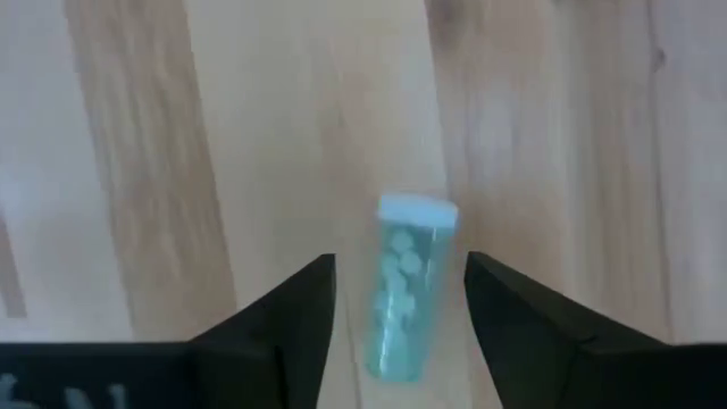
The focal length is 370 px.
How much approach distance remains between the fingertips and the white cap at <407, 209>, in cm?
It's 2.4cm.
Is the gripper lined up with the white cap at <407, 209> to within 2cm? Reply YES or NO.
YES
